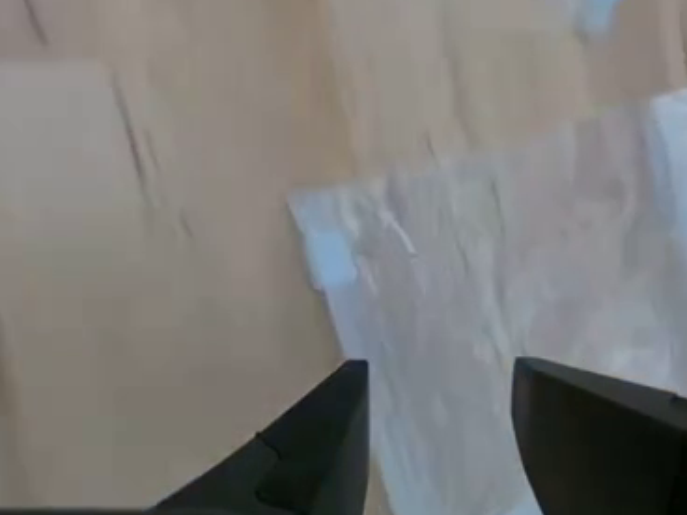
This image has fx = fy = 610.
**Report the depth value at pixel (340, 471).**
7.8 centimeters

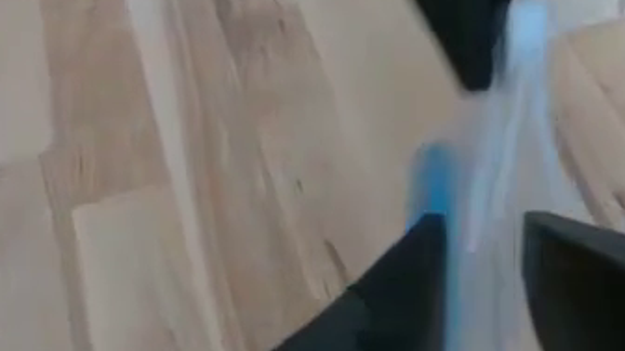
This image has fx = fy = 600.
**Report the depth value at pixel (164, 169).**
30.0 centimeters

